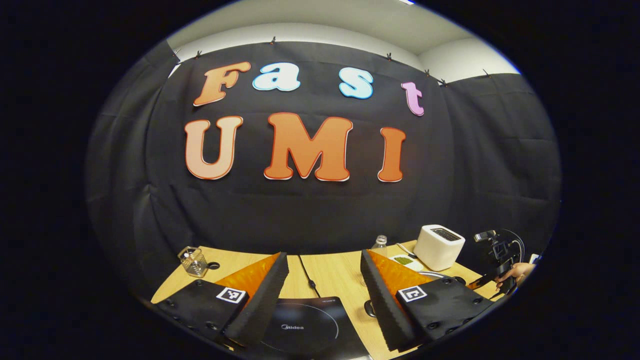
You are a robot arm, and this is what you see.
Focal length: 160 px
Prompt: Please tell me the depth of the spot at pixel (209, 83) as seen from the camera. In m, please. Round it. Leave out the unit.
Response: 0.49

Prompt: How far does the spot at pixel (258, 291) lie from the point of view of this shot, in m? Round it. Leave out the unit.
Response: 0.08

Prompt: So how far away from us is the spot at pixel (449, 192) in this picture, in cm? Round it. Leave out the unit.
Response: 74

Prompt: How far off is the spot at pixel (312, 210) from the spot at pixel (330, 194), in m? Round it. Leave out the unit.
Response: 0.10

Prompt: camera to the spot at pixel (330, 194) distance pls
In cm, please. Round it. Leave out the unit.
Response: 64

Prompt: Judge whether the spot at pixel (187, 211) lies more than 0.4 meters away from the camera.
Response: Yep

